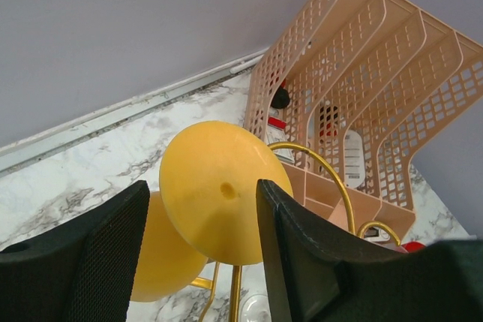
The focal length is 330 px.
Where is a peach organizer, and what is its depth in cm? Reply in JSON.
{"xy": [383, 72], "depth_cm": 56.2}
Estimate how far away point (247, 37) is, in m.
0.65
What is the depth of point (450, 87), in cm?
60.5
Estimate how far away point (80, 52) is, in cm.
37.4
